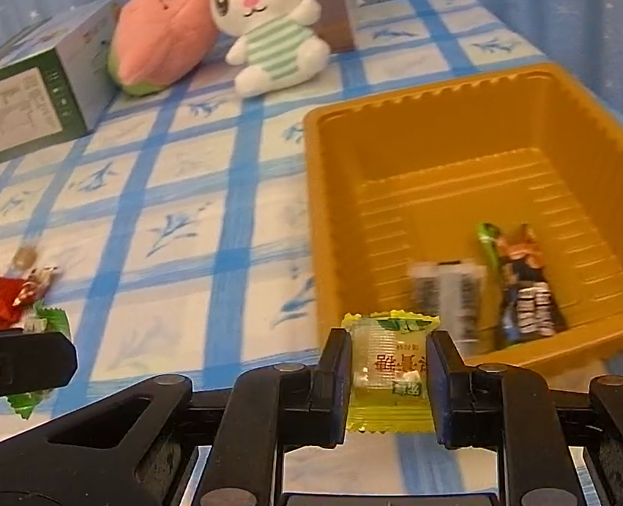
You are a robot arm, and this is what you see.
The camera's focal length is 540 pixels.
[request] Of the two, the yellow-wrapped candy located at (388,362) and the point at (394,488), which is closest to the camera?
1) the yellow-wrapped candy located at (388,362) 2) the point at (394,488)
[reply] 1
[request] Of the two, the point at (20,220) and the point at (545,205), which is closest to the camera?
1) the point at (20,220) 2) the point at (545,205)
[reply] 2
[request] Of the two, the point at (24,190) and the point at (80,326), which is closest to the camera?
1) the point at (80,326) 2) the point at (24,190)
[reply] 1
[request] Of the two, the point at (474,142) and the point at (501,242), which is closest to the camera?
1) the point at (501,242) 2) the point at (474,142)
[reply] 1
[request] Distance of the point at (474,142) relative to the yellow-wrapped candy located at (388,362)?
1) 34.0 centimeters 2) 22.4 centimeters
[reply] 1
